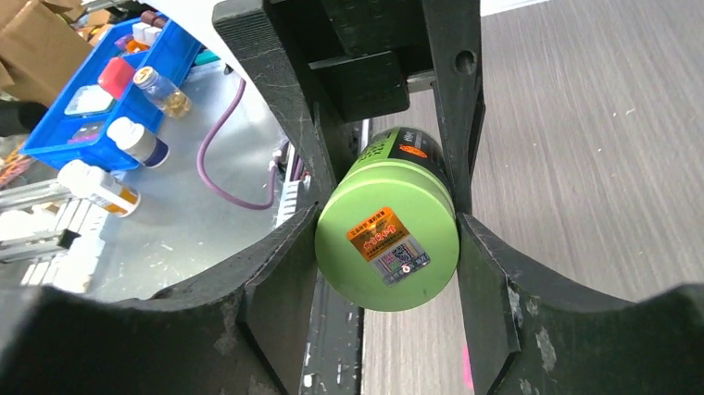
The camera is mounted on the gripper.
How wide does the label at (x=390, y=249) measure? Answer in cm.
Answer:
1.7 centimetres.
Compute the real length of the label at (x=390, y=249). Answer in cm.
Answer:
2.5 centimetres.
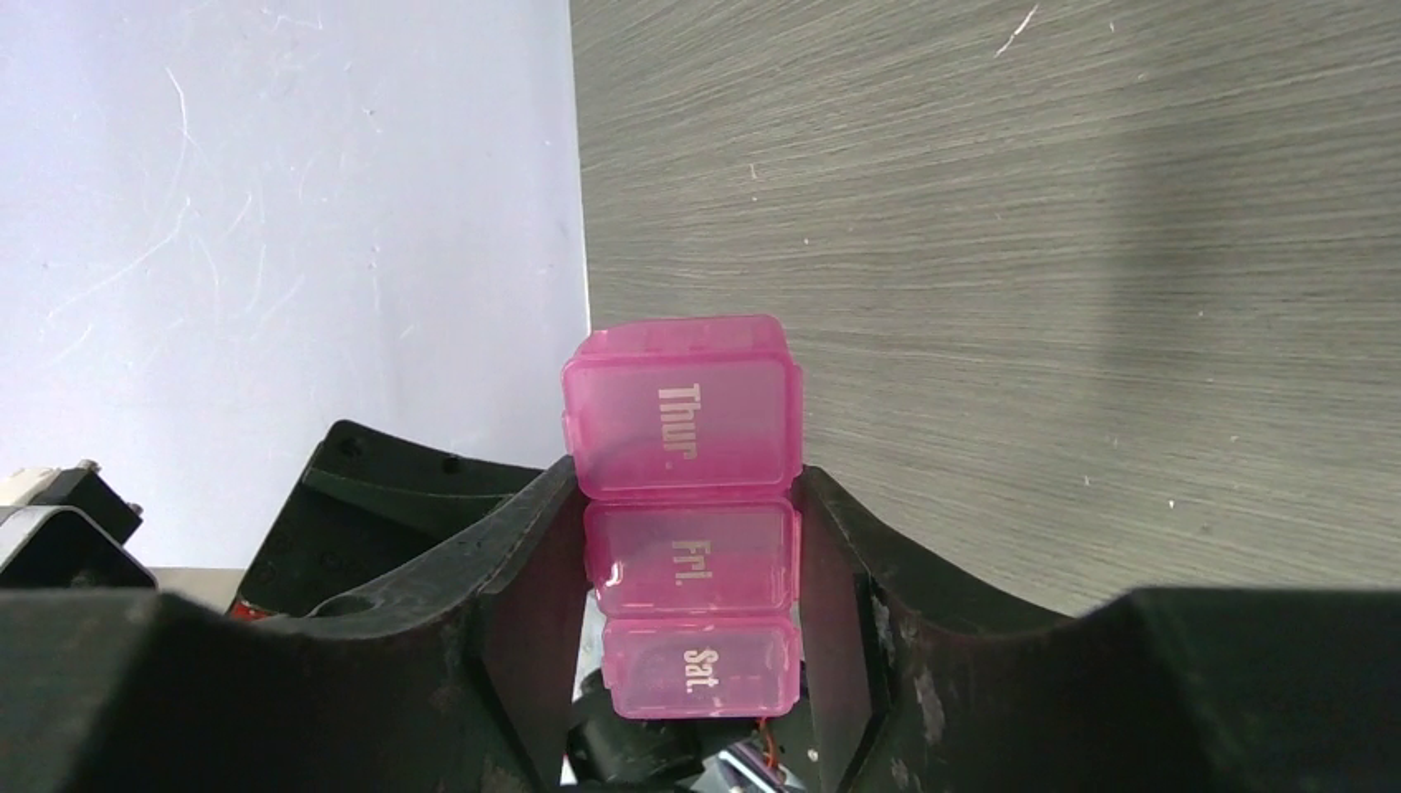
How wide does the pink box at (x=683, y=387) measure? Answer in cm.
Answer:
4.0 centimetres.
